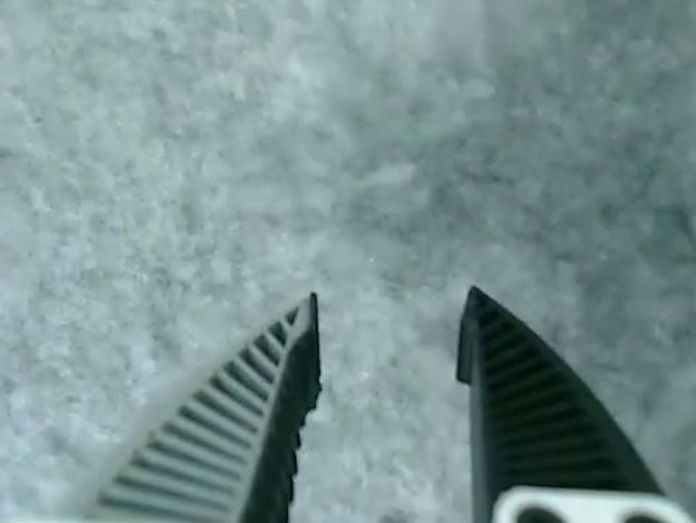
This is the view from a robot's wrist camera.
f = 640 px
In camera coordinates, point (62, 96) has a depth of 160 millimetres.
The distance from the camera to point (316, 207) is 153 millimetres.
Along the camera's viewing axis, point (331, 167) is 151 millimetres out.
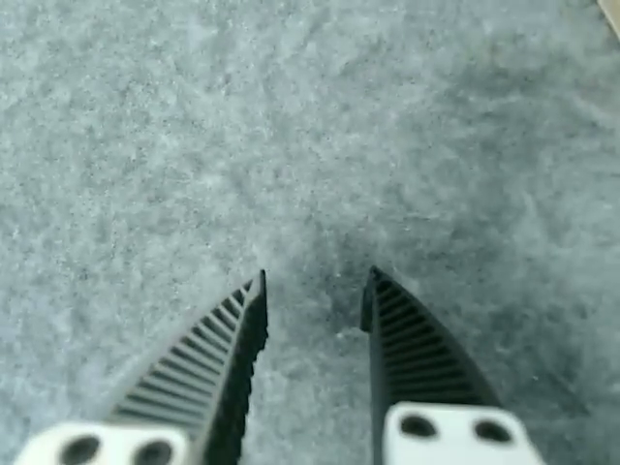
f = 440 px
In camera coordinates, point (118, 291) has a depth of 164 millimetres.
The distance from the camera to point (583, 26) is 142 millimetres.
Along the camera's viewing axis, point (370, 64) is 157 millimetres out.
